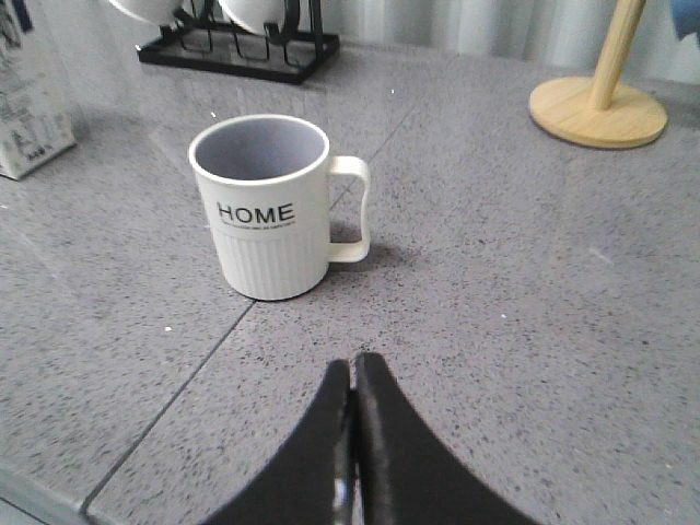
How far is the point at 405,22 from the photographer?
71.7 centimetres

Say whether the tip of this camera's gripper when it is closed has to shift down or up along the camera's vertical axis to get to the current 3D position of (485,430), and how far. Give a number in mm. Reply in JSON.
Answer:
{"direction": "down", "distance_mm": 63}

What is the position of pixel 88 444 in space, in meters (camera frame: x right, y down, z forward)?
(-0.134, 0.101, 0.281)

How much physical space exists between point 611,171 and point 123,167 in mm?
431

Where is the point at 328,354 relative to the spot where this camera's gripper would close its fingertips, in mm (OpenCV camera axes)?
(-14, 31, 206)

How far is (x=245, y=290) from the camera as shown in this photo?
0.352 metres

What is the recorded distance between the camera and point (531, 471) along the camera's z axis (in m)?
0.266

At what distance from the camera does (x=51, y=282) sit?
1.225 ft

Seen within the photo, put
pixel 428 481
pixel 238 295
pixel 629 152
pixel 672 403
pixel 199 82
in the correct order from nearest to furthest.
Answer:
1. pixel 428 481
2. pixel 672 403
3. pixel 238 295
4. pixel 629 152
5. pixel 199 82

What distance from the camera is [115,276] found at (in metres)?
0.378

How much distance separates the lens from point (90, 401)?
11.84 inches

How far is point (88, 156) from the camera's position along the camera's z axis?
1.643 ft

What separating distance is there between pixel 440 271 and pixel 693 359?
15.7cm

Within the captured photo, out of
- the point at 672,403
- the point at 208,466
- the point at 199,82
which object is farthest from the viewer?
the point at 199,82

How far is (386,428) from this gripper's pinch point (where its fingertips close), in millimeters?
34

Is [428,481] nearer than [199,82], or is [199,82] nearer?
[428,481]

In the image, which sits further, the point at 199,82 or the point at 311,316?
the point at 199,82

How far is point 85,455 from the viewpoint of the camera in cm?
27.6

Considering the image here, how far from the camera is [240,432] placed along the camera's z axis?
11.21 inches

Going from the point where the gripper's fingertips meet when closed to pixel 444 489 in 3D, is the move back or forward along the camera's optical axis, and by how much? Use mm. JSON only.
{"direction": "back", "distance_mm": 50}

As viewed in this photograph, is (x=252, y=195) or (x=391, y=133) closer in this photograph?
(x=252, y=195)

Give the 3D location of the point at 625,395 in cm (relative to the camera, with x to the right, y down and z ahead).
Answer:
(15.3, 8.0, 29.8)

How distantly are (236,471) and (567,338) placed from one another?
20.6cm

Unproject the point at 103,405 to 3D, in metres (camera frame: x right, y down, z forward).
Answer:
(-0.134, 0.085, 0.299)

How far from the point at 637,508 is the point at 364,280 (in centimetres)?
19.7

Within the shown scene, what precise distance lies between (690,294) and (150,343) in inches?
13.69
